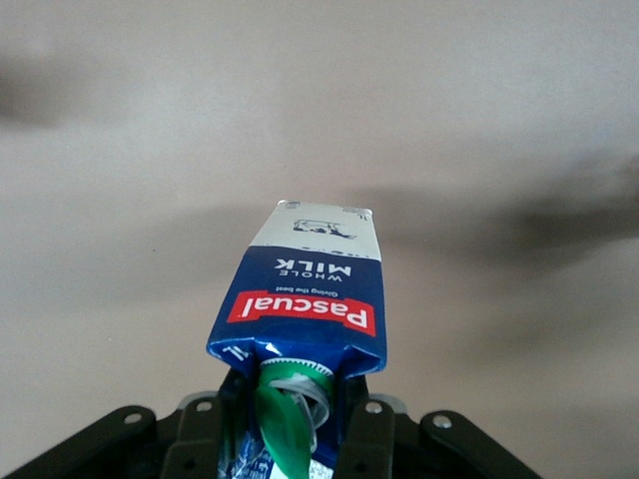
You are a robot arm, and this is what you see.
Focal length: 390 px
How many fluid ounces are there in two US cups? 16 fluid ounces
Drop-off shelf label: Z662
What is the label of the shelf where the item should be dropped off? The drop-off shelf label is Z662.
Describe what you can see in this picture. A black gripper holds a blue and white Pascual whole milk carton with a green cap, in front of a plain pale surface with soft shadows.
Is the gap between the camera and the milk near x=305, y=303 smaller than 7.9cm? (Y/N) N.
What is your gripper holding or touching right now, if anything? My gripper is holding a milk carton by its capped end.
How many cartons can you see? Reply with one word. One
